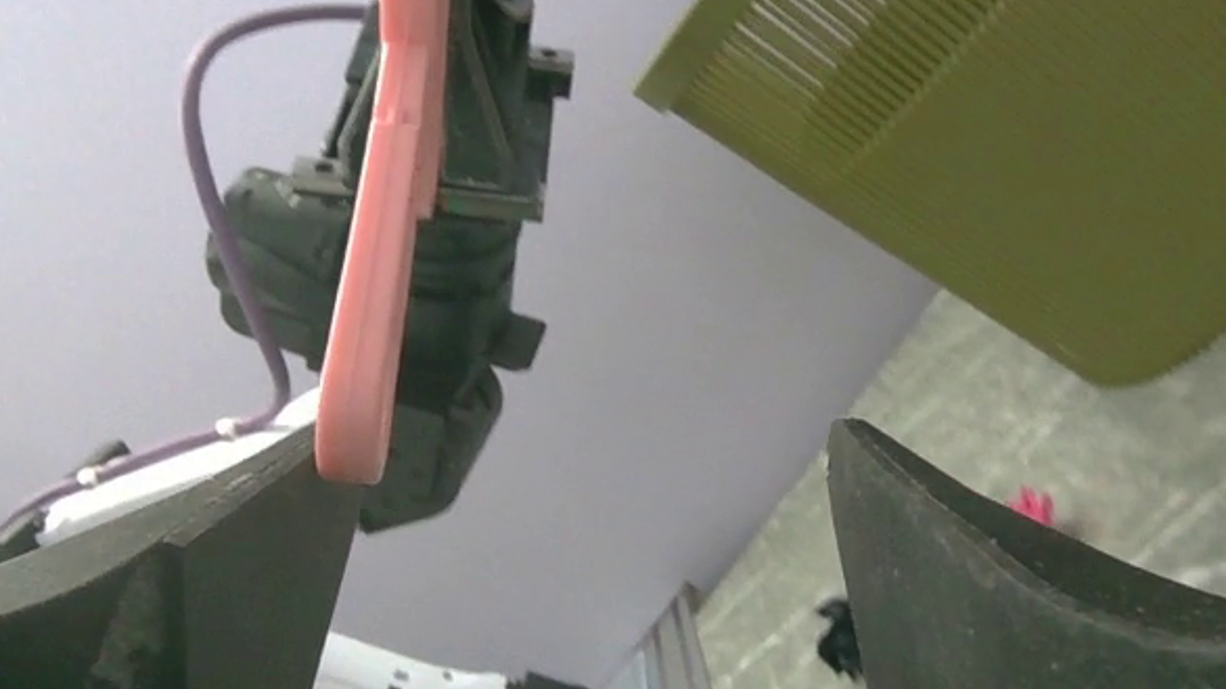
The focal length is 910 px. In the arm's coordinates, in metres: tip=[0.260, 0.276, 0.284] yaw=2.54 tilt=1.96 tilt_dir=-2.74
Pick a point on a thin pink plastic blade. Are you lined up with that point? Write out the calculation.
Thin pink plastic blade: at (348, 386)
Spot straight below the gripper: below the image
Error right in the image ≈ -0.006 m
Error up in the image ≈ -0.026 m (measured parallel to the ground, though from here the point appears above the landing spot)
Image right, in the arm's axes = (cos(yaw), sin(yaw)) = (cos(2.54), sin(2.54)) = (-0.824, 0.566)
Image up, in the arm's axes = (-sin(yaw), cos(yaw)) = (-0.566, -0.824)
Move = error right * image right + error up * image up = -0.006 * (-0.824, 0.566) + (-0.026) * (-0.566, -0.824) = (0.020, 0.018) m
Goal = tip + move = (0.260, 0.276) + (0.020, 0.018) = (0.280, 0.294) m
Length of the move = sqrt(0.020^2 + 0.018^2) = 0.027 m
Lined up (within 0.02 m)? 0.027 >= 0.02, so no
